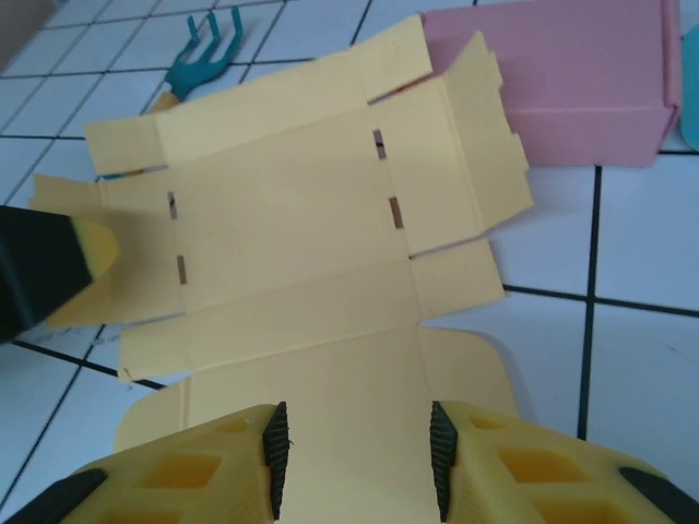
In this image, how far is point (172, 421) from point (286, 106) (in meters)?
0.206

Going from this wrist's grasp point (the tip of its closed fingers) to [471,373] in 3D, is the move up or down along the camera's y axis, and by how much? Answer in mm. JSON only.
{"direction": "down", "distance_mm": 20}

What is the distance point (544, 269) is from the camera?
9.18 inches

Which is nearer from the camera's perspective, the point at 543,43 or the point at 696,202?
the point at 696,202

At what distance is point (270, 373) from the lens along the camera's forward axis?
24.7 cm

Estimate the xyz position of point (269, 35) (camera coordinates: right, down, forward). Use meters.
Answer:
(-0.080, -0.231, 0.427)

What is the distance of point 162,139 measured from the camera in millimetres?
294

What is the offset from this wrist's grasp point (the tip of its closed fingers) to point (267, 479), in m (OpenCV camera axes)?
(-0.017, 0.005, -0.015)

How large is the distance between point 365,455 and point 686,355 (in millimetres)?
156

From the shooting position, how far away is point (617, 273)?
0.221 m

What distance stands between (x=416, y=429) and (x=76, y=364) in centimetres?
23.2

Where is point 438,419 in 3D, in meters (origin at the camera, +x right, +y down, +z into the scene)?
(0.018, 0.031, 0.088)

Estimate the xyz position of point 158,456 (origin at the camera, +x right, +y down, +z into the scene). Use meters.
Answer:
(-0.030, 0.030, 0.068)

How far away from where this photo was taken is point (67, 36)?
566 millimetres

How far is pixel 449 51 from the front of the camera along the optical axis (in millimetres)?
277

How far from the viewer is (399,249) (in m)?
0.258

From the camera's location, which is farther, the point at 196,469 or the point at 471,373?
the point at 471,373

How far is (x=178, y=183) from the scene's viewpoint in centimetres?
29.2

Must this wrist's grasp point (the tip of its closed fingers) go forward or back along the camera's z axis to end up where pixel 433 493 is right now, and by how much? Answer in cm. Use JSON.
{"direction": "forward", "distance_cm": 10.3}

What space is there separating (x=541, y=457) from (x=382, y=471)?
15.3cm

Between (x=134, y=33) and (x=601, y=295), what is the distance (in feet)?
1.874

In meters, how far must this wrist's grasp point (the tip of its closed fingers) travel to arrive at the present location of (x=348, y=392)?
0.141

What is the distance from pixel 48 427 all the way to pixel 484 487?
30.6 centimetres

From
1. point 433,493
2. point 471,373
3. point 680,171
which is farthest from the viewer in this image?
point 680,171

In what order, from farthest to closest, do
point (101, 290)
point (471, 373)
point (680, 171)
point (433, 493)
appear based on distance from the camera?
point (101, 290), point (680, 171), point (471, 373), point (433, 493)

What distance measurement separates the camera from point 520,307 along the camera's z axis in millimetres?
227

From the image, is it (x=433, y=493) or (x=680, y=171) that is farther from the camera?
(x=680, y=171)
